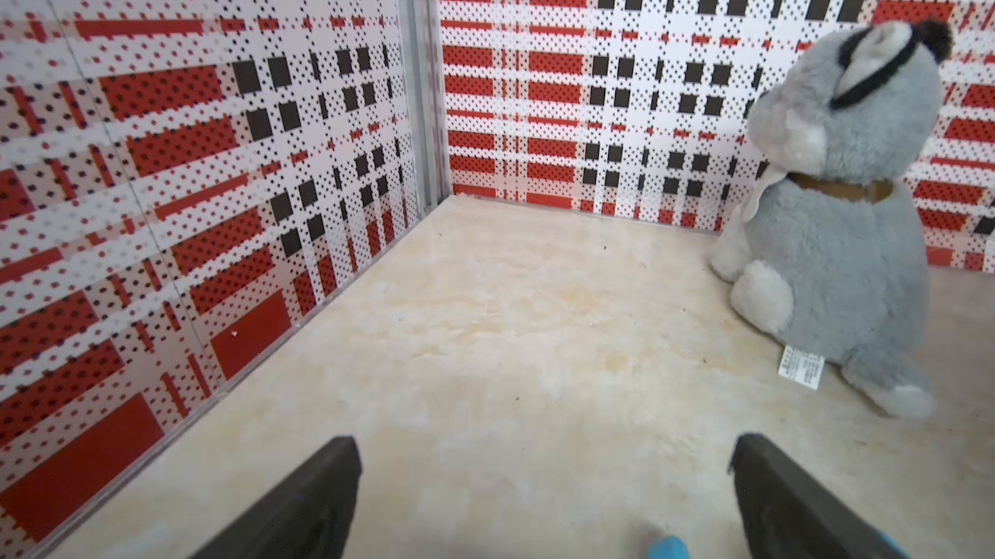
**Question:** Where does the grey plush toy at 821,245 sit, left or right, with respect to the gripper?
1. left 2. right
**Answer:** 2. right

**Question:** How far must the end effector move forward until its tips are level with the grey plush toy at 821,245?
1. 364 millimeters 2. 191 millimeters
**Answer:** 2. 191 millimeters

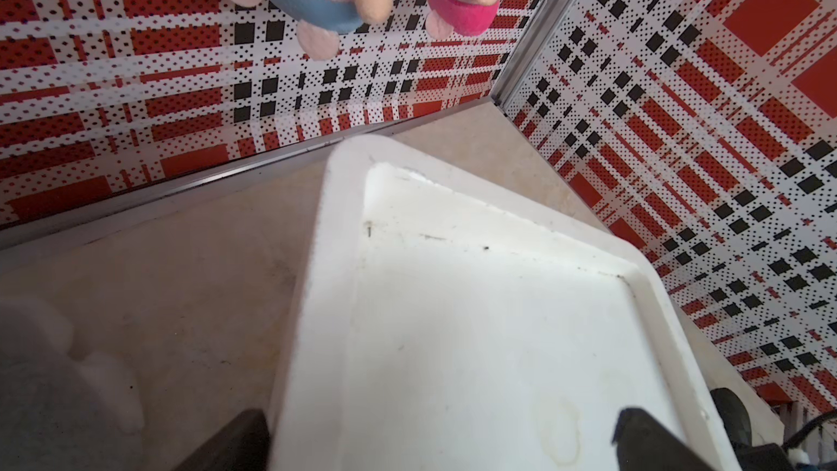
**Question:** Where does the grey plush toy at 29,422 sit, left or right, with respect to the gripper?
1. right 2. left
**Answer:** 2. left

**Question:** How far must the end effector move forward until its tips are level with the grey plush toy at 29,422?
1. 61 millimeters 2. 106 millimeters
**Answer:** 1. 61 millimeters

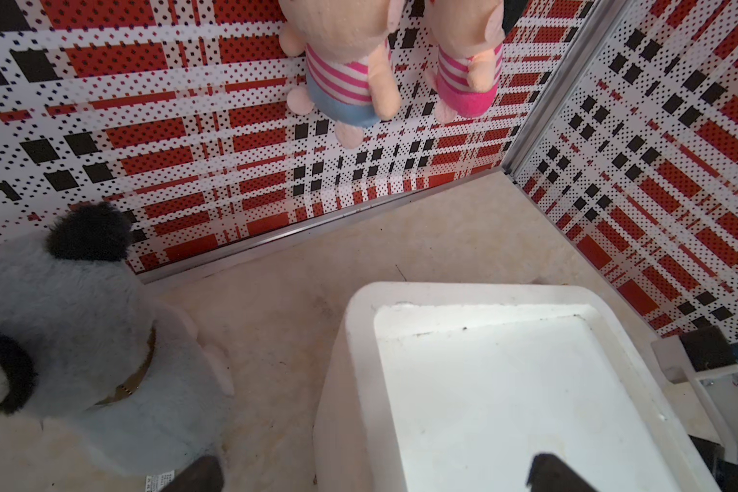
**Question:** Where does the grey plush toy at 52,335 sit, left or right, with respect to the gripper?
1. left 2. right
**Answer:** 1. left

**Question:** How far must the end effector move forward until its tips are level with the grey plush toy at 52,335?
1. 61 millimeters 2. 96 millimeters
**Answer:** 2. 96 millimeters

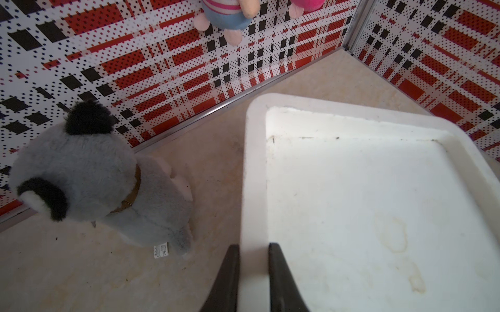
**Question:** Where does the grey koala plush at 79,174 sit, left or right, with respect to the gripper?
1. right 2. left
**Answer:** 2. left

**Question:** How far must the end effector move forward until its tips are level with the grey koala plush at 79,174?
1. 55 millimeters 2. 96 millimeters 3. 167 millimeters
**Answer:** 2. 96 millimeters

